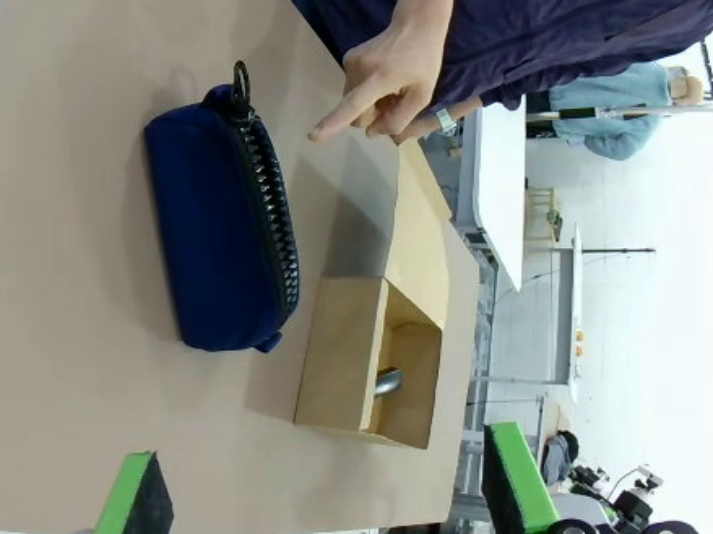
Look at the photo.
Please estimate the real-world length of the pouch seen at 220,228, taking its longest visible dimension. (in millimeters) 204mm
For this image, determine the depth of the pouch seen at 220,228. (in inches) 18.2in
